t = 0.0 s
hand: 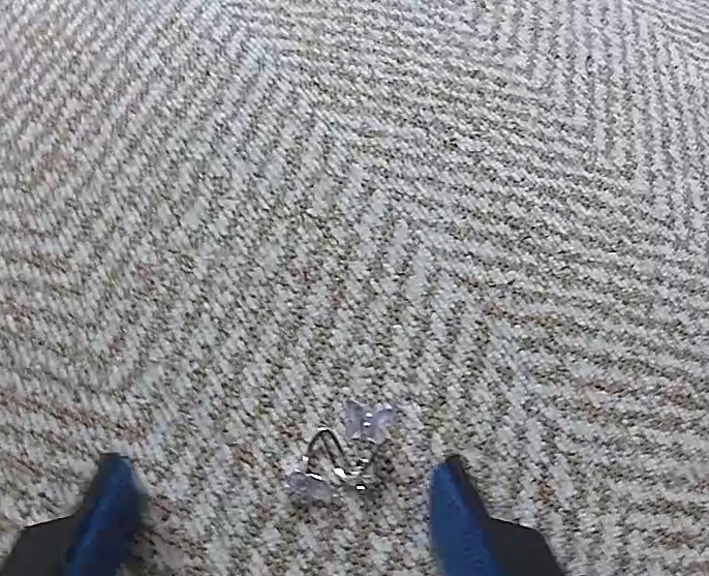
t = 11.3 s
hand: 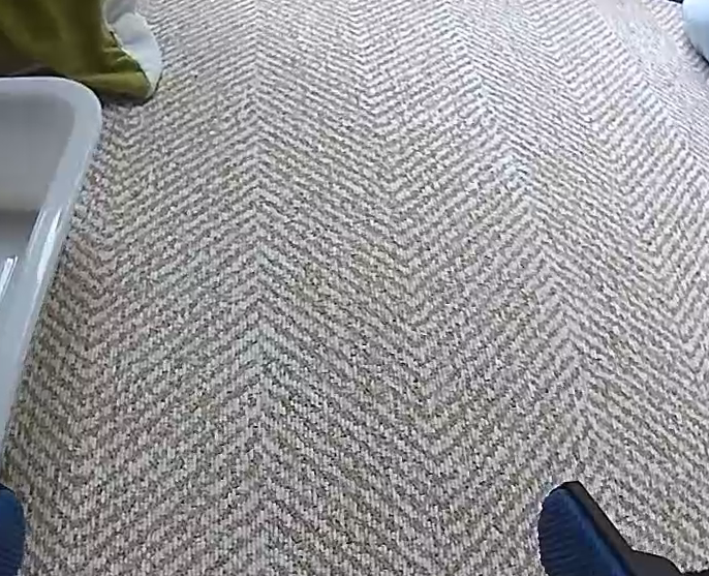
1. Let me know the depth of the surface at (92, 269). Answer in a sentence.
In camera coordinates, the surface at (92, 269) has a depth of 29.9 cm.
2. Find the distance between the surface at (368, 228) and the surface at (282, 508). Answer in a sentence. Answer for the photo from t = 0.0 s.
The Euclidean distance from the surface at (368, 228) to the surface at (282, 508) measures 7.1 cm.
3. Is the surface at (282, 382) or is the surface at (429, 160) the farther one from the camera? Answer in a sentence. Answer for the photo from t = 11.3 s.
Of the surface at (282, 382) and the surface at (429, 160), the one sitting further away is the surface at (429, 160).
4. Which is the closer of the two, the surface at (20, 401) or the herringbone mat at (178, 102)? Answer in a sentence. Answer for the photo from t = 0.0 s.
Of the two, the surface at (20, 401) and the herringbone mat at (178, 102), the one nearest the camera is the surface at (20, 401).
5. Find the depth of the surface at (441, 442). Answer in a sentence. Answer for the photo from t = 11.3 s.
From the lens, the surface at (441, 442) is about 26.8 cm away.
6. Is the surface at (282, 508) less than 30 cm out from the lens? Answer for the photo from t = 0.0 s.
yes
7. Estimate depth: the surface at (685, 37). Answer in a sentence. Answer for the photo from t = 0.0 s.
From the lens, the surface at (685, 37) is about 22.7 cm away.
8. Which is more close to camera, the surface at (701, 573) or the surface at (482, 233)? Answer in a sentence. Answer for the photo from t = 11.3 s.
Of the two, the surface at (701, 573) and the surface at (482, 233), the one nearest the camera is the surface at (701, 573).
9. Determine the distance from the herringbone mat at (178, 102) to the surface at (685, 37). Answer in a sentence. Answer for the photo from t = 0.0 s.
The surface at (685, 37) lies at a distance from the herringbone mat at (178, 102) of about 20.5 cm.
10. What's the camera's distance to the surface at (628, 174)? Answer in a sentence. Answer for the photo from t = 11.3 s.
The surface at (628, 174) has a depth from the camera of 38.7 cm.
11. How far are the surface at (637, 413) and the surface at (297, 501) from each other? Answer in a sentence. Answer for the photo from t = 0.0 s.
The surface at (637, 413) and the surface at (297, 501) sit about 8.4 cm from each other.
